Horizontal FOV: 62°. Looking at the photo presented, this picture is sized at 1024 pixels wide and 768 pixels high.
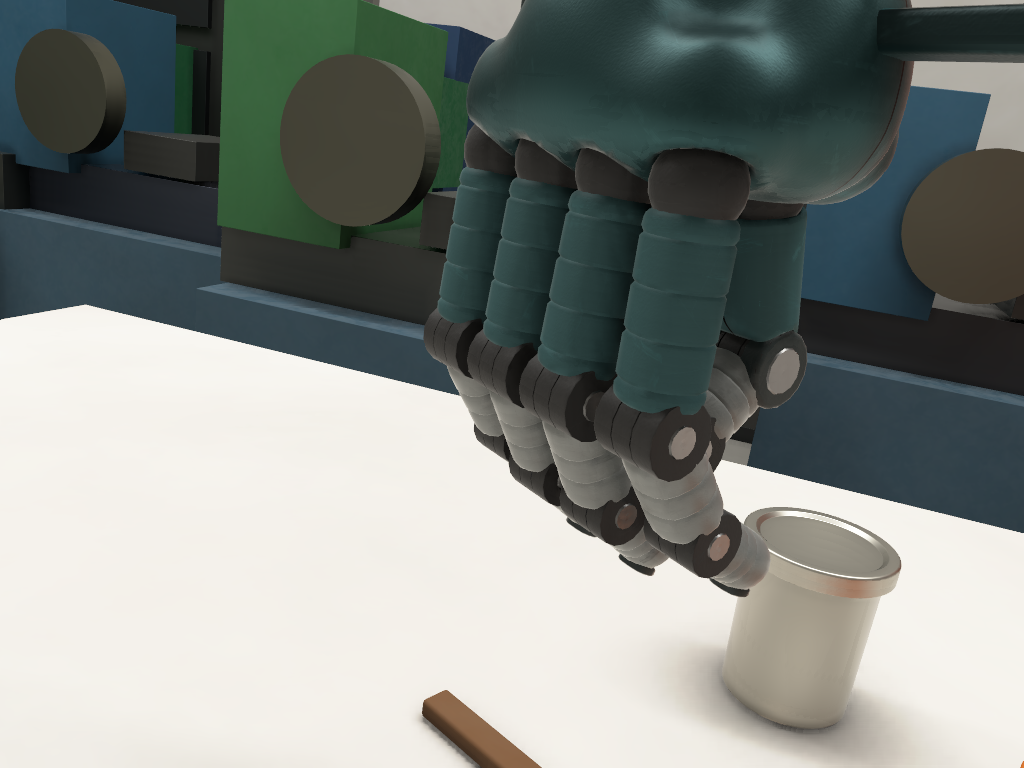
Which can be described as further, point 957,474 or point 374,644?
point 957,474

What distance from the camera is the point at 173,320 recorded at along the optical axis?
8.669 ft

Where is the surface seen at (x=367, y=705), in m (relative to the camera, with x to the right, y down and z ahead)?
(-0.057, 0.127, 0.335)

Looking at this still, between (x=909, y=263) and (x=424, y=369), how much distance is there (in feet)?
3.94

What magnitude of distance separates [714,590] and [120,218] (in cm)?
277.6

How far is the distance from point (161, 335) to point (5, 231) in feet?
8.09

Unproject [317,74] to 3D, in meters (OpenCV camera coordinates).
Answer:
(-0.420, -0.669, 1.836)

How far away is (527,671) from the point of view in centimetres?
37.0

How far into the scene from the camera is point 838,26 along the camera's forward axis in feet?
0.51

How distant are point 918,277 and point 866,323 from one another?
0.708 ft

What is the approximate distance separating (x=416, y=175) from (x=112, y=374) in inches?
48.42

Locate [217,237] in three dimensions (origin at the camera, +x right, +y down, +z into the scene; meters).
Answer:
(-0.922, -0.459, 2.660)

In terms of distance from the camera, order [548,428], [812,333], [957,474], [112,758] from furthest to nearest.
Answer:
[812,333]
[957,474]
[112,758]
[548,428]

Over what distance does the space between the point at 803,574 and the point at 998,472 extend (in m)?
2.09

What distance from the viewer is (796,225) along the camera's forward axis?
220 millimetres

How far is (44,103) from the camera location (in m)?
2.61

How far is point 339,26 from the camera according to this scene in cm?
187.9

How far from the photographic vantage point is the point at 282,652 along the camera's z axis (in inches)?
14.18

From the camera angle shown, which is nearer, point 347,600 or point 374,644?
point 374,644

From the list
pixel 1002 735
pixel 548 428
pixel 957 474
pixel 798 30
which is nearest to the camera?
pixel 798 30

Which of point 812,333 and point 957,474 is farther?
point 812,333

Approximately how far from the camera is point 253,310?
2045mm

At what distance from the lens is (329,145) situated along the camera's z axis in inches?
73.41
